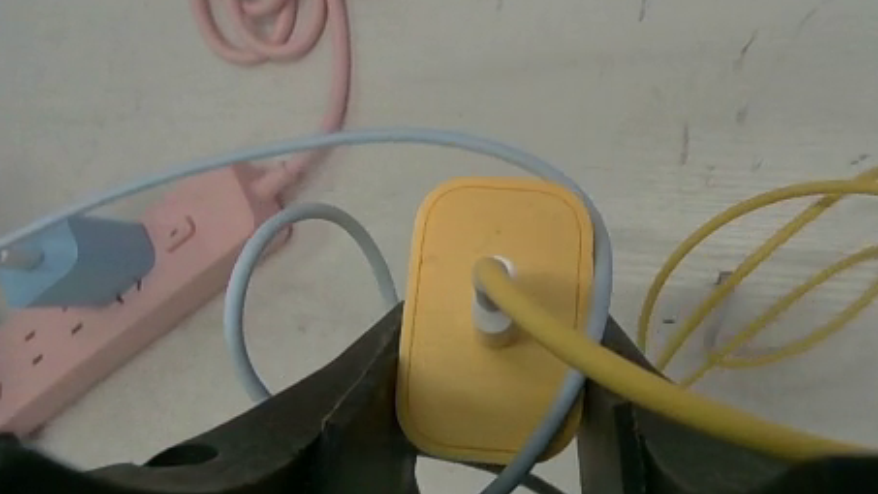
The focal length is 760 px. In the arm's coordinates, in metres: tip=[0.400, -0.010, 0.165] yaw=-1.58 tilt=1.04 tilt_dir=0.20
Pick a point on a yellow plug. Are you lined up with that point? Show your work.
Yellow plug: pixel (524, 388)
Where the gripper would land if it went straight down: (649, 321)
Gap right in the image ≈ 0.018 m, ignoring height (the point only appears left of the landing spot because of the viewpoint)
Gap up in the image ≈ -0.010 m
Image right, in the arm's axes = (cos(yaw), sin(yaw)) = (cos(-1.58), sin(-1.58)) = (-0.009, -1.000)
Image up, in the arm's axes = (-sin(yaw), cos(yaw)) = (1.000, -0.009)
Move = gap right * image right + gap up * image up = 0.018 * (-0.009, -1.000) + (-0.010) * (1.000, -0.009) = (-0.010, -0.018) m
Goal = tip + move = (0.400, -0.010) + (-0.010, -0.018) = (0.390, -0.028) m
Length of the move = sqrt((-0.010)^2 + (-0.018)^2) = 0.021 m
Lined up (within 0.02 m)? 0.021 >= 0.02, so no
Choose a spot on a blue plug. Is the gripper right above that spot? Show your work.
Blue plug: pixel (88, 258)
Where the gripper would land if it went straight down: (649, 321)
Gap right in the image ≈ -0.220 m
Gap up in the image ≈ 0.023 m
Image right, in the arm's axes = (cos(yaw), sin(yaw)) = (cos(-1.58), sin(-1.58)) = (-0.009, -1.000)
Image up, in the arm's axes = (-sin(yaw), cos(yaw)) = (1.000, -0.009)
Move = gap right * image right + gap up * image up = -0.220 * (-0.009, -1.000) + 0.023 * (1.000, -0.009) = (0.025, 0.220) m
Goal = tip + move = (0.400, -0.010) + (0.025, 0.220) = (0.425, 0.210) m
Length of the move = sqrt(0.025^2 + 0.220^2) = 0.221 m
Lined up (within 0.02 m)? 0.221 >= 0.02, so no
